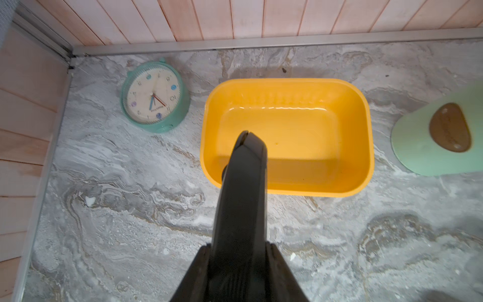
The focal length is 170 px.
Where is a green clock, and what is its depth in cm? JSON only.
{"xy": [155, 97], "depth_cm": 31.3}
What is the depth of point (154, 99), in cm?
31.5
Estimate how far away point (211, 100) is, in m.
0.27
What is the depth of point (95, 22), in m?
0.36
